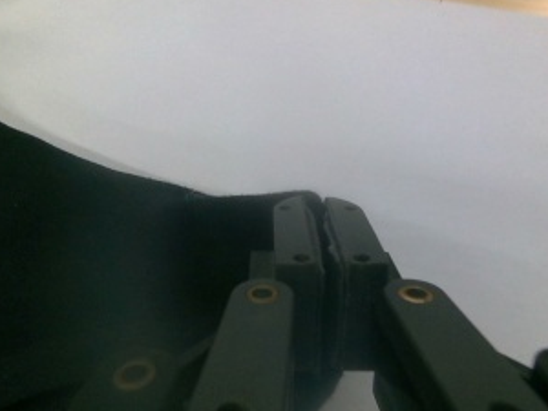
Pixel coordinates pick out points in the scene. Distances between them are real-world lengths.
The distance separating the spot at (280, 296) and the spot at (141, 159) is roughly 18 centimeters.
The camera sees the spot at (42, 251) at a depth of 20 centimeters.
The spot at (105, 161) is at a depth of 23 centimeters.
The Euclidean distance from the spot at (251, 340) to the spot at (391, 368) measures 3 centimeters.
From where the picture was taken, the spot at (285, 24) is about 30 centimeters away.
